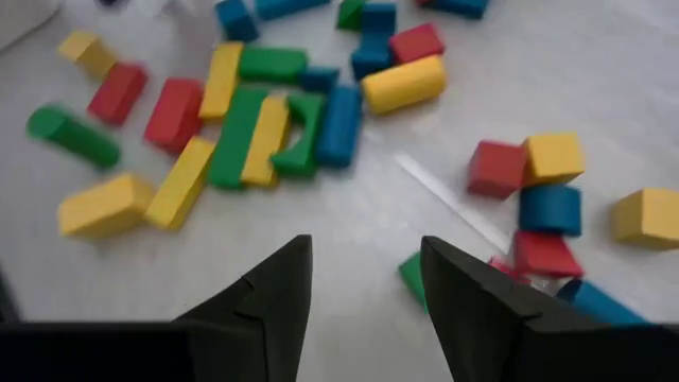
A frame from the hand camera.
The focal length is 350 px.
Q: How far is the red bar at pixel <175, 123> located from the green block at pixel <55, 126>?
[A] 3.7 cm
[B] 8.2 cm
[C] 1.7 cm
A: B
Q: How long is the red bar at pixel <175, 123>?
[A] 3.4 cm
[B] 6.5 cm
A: B
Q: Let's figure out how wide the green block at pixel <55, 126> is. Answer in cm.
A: 2.7 cm
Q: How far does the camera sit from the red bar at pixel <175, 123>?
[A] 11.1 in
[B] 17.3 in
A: A
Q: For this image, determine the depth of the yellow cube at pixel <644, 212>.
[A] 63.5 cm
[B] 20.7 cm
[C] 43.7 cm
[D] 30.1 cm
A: B
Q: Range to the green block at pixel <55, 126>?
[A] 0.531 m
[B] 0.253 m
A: B
